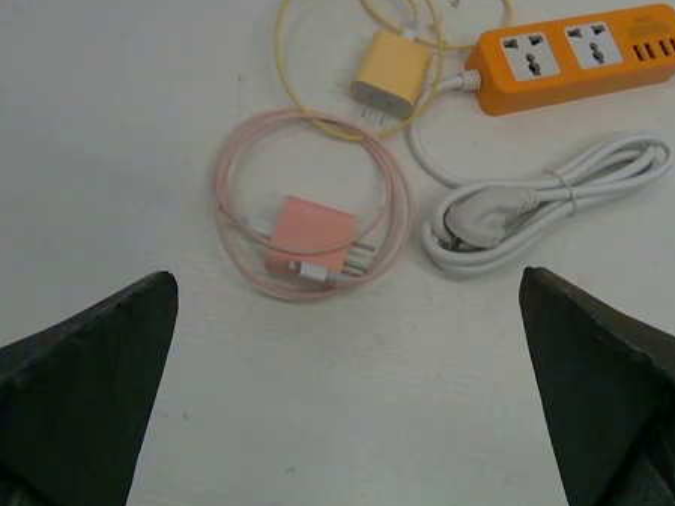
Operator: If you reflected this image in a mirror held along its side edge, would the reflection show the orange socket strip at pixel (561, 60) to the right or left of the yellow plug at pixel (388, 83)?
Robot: Left
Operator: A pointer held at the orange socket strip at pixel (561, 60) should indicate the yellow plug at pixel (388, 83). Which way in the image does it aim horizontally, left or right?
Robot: Left
